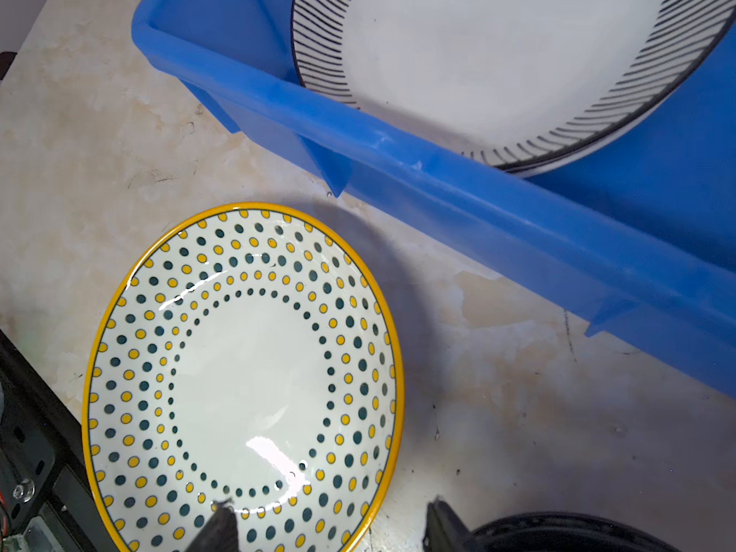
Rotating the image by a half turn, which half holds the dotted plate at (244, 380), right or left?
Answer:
Right
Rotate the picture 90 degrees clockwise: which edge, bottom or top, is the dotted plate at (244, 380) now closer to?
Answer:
Top
